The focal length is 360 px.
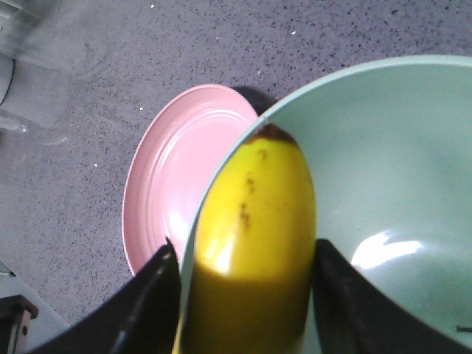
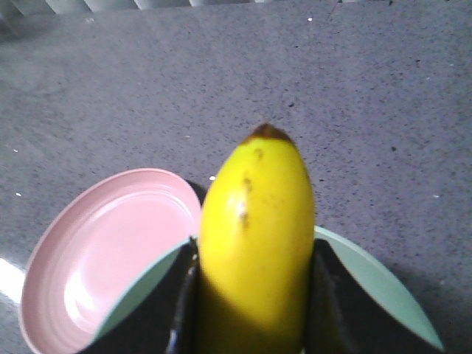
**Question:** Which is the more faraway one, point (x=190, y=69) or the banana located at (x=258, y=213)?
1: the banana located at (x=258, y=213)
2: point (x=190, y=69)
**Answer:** 2: point (x=190, y=69)

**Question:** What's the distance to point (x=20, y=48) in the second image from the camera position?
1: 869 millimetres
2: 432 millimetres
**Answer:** 1: 869 millimetres

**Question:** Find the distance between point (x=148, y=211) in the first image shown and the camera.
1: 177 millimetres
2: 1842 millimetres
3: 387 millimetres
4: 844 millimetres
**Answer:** 3: 387 millimetres

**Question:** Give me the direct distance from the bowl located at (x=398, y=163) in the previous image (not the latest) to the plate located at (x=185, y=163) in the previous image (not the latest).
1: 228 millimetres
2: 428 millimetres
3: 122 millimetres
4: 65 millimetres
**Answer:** 1: 228 millimetres

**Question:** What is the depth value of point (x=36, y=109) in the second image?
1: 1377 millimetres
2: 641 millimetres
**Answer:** 2: 641 millimetres

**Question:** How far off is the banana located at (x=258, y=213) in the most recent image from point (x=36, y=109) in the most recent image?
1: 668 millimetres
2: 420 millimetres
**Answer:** 1: 668 millimetres

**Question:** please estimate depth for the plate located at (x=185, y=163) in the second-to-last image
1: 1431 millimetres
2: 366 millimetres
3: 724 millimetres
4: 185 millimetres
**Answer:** 2: 366 millimetres

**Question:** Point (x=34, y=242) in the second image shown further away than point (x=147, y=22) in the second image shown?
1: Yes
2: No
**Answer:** 2: No

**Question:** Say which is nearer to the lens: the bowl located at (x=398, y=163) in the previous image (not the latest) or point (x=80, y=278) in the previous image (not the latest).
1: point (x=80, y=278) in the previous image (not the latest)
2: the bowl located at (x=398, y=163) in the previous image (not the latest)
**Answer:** 2: the bowl located at (x=398, y=163) in the previous image (not the latest)

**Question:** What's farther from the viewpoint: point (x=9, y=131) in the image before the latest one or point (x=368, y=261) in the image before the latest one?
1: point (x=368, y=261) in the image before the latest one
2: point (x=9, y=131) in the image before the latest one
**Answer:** 2: point (x=9, y=131) in the image before the latest one

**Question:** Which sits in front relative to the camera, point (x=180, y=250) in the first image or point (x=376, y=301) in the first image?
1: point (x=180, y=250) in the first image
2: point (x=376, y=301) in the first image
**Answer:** 2: point (x=376, y=301) in the first image

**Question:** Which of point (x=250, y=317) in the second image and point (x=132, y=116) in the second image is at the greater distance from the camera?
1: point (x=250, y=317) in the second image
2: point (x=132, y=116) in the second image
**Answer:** 2: point (x=132, y=116) in the second image

